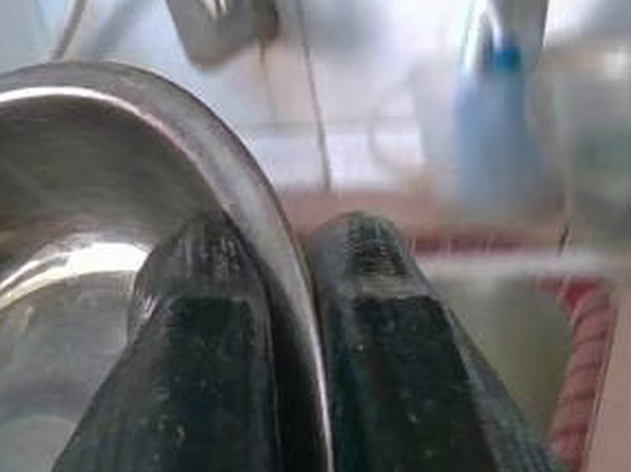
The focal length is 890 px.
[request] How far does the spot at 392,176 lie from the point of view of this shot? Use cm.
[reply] 52.1
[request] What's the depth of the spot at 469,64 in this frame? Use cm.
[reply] 41.2
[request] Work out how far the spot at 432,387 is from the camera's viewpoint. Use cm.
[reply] 6.7
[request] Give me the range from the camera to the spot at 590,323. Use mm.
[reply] 366
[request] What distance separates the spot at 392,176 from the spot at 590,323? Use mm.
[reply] 182
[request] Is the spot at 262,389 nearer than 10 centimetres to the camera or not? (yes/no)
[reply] Yes.
